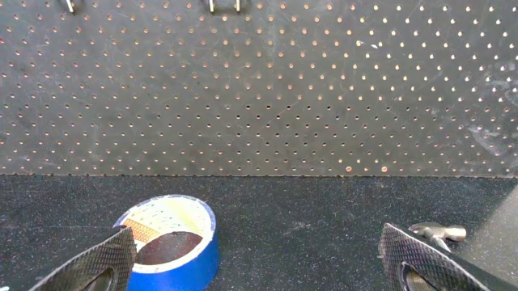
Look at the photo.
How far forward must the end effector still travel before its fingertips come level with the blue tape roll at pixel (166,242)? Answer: Estimated 5.0 inches.
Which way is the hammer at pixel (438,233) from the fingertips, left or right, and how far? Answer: About 7.3 inches right, I think.
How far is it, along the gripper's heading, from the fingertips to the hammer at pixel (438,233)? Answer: Looks like 5.1 inches.
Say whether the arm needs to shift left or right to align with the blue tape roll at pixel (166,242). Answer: Easy: left.
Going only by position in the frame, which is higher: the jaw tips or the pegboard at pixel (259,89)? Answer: The pegboard at pixel (259,89) is higher in the frame.
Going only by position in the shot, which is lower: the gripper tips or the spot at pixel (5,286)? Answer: The spot at pixel (5,286) is lower in the shot.
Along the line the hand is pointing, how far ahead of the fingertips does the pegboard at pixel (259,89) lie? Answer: Around 9.8 inches forward.
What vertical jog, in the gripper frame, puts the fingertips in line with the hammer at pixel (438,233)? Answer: Moving 5.3 inches down aligns it.
